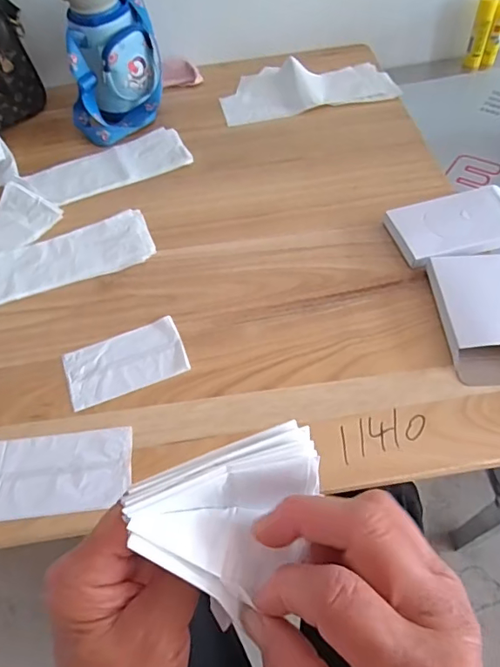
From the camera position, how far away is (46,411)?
492 millimetres

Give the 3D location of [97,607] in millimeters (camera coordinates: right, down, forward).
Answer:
(-62, 112, 199)

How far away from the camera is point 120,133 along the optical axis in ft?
2.45

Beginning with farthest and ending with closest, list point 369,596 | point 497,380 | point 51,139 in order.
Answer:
1. point 51,139
2. point 497,380
3. point 369,596

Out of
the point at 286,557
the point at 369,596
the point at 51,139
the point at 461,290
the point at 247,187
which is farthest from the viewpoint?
the point at 51,139

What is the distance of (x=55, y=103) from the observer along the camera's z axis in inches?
33.47

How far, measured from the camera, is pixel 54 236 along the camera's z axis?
631mm

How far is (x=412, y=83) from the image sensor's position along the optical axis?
91.8cm

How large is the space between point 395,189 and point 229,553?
56.0 cm

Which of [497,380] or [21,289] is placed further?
[21,289]

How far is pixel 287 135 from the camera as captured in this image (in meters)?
0.71

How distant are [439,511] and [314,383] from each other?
566 mm

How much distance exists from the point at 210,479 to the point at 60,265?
0.48 m

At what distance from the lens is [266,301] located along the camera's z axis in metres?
0.55

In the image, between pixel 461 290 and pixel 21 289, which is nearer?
pixel 461 290

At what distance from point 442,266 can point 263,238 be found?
0.21m

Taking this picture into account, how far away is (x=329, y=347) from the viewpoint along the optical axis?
0.52 metres

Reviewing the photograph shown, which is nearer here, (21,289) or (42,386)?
(42,386)

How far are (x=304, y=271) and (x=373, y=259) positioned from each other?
85 millimetres

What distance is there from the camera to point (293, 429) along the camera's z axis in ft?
0.66

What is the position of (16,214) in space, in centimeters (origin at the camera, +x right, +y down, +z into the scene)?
(-31.0, -15.8, 64.8)

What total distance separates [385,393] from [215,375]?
6.75 inches

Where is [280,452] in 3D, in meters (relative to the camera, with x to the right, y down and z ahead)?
(0.012, 0.048, 0.195)
